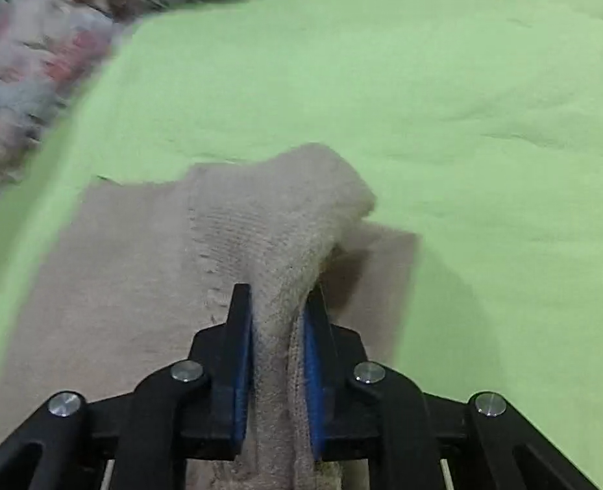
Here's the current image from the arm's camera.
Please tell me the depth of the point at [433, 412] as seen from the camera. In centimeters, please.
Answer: 6.9 cm
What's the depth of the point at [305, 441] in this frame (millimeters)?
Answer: 93 mm
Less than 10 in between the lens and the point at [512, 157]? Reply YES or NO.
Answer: YES
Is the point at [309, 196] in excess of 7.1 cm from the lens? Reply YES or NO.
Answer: YES
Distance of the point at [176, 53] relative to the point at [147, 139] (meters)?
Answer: 0.115 m
